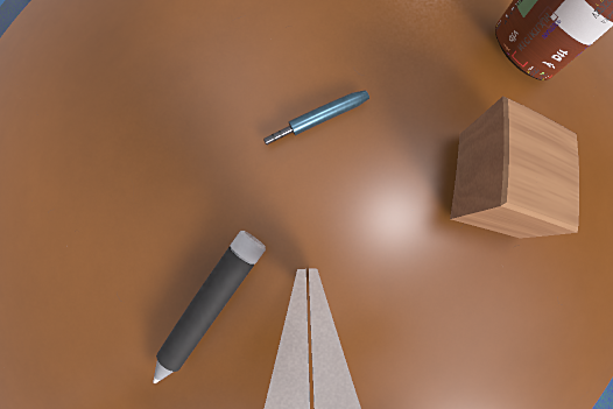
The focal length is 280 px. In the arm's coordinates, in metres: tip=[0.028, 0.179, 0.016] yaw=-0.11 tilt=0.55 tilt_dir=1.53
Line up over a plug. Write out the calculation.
Plug: pixel (321, 114)
Where the gripper would land: (307, 275)
Gap right in the image: about 0.009 m
Gap up in the image: about 0.071 m
Image right, in the arm's axes = (cos(yaw), sin(yaw)) = (cos(-0.11), sin(-0.11)) = (0.994, -0.110)
Image up, in the arm's axes = (-sin(yaw), cos(yaw)) = (0.110, 0.994)
Move = gap right * image right + gap up * image up = 0.009 * (0.994, -0.110) + 0.071 * (0.110, 0.994) = (0.017, 0.070) m
Target = tip + move = (0.028, 0.179) + (0.017, 0.070) = (0.045, 0.249) m
Distance to move = sqrt(0.017^2 + 0.070^2) = 0.072 m
Lined up to begin with (within 0.02 m)? 0.072 >= 0.02, so no
